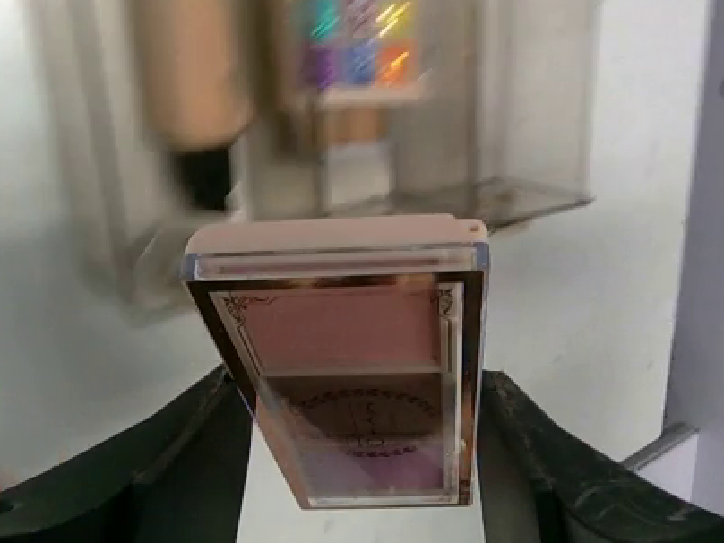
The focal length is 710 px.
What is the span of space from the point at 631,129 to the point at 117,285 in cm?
35.3

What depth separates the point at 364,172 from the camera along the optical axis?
35.5 cm

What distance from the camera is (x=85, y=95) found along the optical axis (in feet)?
0.889

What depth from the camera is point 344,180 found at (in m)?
0.348

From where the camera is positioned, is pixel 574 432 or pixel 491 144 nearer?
pixel 491 144

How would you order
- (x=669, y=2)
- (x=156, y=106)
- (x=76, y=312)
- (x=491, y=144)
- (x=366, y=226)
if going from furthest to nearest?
(x=669, y=2), (x=491, y=144), (x=76, y=312), (x=156, y=106), (x=366, y=226)

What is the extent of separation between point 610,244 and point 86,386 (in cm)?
35.9

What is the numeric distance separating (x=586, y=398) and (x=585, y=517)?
0.490 meters

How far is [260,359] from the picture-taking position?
0.127 m

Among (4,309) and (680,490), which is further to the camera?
(680,490)

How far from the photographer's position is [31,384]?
286 mm

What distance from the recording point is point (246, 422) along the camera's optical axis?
0.136 metres

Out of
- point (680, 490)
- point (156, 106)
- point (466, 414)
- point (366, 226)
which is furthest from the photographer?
point (680, 490)

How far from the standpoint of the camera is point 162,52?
0.256 meters

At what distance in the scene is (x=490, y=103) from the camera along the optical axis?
1.291 feet

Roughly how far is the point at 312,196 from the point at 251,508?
0.166 m

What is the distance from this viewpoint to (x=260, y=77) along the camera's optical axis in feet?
0.924

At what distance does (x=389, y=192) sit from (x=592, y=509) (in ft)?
0.992

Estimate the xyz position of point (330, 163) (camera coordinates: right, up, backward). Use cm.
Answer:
(-1.5, 5.1, -34.2)

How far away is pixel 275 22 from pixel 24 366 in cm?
16.8

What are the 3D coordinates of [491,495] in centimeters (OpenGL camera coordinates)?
(2.2, -3.8, -11.6)

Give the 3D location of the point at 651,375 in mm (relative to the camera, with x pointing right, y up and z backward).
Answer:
(243, -87, -578)

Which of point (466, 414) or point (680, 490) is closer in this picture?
point (466, 414)
